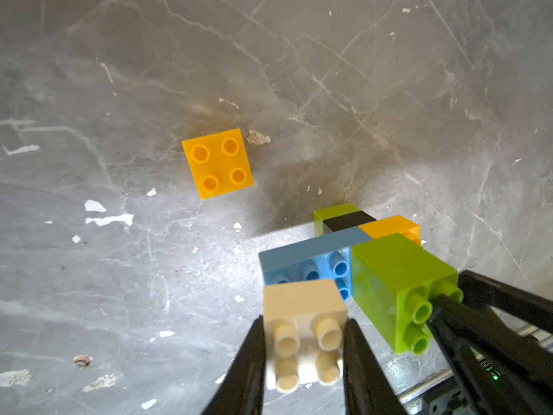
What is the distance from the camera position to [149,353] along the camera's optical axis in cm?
17.9

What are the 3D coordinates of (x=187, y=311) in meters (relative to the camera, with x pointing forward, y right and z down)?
(0.177, -0.063, 0.070)

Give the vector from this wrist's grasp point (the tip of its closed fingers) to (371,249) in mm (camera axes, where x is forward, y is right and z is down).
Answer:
(19, 39, -29)

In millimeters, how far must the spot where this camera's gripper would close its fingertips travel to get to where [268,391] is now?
163

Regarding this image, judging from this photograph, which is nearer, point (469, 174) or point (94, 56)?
point (94, 56)

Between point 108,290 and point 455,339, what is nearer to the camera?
point 455,339

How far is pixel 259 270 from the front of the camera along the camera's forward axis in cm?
18.0

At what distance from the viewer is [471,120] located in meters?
0.18

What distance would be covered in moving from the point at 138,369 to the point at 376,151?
0.765ft

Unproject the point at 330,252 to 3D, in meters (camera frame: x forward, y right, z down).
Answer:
(0.122, 0.030, 0.022)

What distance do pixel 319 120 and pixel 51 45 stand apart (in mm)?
144

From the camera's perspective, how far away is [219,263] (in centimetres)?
17.1

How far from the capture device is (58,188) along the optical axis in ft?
0.46

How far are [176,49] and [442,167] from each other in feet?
0.71

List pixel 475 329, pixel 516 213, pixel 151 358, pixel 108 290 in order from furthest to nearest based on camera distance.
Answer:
pixel 516 213, pixel 151 358, pixel 108 290, pixel 475 329

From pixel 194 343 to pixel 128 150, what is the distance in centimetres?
13.7

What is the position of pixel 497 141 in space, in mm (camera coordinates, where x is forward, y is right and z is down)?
(197, 210, -59)

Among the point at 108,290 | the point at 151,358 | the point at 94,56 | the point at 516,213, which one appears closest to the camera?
the point at 94,56

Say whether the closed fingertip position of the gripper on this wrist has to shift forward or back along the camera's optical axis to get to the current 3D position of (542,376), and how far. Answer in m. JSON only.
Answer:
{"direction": "back", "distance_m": 0.032}

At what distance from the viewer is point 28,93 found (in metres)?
0.12

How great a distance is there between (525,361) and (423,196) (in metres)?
0.15

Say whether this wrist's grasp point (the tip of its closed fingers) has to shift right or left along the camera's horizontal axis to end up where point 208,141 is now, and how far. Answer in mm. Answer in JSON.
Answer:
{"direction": "left", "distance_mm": 46}

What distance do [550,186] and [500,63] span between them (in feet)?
0.54

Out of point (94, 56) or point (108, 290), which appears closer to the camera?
point (94, 56)

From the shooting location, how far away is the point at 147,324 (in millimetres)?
173

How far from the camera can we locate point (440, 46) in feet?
0.53

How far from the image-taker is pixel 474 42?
16.5 centimetres
